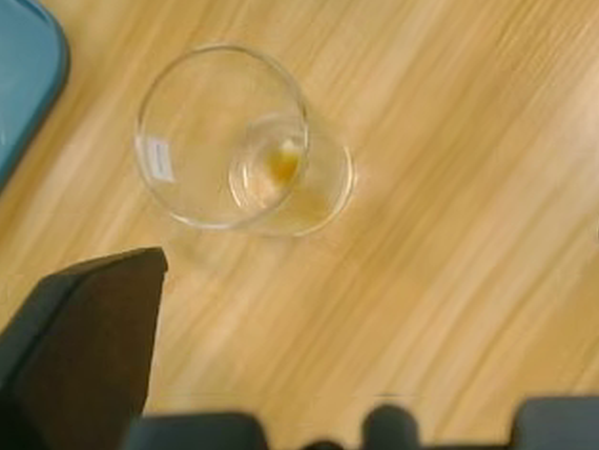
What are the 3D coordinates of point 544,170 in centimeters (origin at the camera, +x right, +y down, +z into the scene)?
(11.9, -2.7, 26.5)

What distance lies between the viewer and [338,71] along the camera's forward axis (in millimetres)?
303

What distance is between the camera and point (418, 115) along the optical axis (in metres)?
0.288

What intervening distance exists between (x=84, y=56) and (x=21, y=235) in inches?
4.33

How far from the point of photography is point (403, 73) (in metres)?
0.292

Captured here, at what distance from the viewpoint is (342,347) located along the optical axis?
0.293 m

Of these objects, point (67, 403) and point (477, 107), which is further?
point (477, 107)

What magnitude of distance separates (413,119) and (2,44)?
24.7 centimetres

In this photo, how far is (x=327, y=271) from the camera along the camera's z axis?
298 millimetres

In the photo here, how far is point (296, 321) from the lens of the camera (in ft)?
0.992

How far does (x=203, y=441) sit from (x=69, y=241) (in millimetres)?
320

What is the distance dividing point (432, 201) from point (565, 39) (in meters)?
0.100

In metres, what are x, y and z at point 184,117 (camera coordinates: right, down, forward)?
(-0.055, -0.052, 0.294)

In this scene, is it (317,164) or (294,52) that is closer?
(317,164)

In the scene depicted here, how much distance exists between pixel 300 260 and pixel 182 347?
0.085m

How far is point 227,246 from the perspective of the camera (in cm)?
31.8

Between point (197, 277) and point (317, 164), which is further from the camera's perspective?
point (197, 277)

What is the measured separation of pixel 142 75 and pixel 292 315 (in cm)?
15.9

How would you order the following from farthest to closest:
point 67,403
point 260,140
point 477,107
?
1. point 260,140
2. point 477,107
3. point 67,403

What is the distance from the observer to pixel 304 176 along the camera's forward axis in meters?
0.249

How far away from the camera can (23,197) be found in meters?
0.362

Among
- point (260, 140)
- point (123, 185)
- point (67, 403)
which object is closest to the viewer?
point (67, 403)

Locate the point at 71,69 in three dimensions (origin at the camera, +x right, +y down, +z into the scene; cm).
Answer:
(-12.8, -8.7, 35.6)
